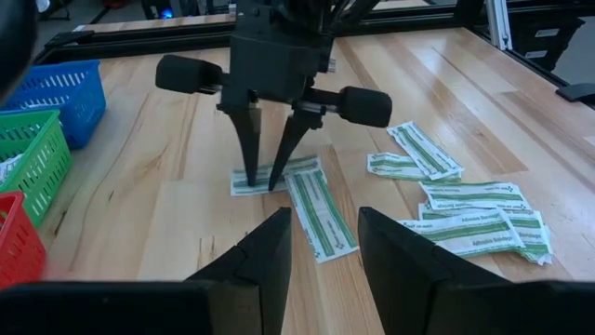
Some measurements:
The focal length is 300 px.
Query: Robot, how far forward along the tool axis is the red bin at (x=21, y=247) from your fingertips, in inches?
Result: Around 2.9 inches.
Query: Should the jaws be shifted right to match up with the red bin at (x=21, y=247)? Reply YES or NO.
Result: NO.
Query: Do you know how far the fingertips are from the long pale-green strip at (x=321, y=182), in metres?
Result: Around 0.172 metres.
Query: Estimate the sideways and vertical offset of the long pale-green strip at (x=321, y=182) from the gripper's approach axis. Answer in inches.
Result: Right: 0.4 inches, down: 2.0 inches.
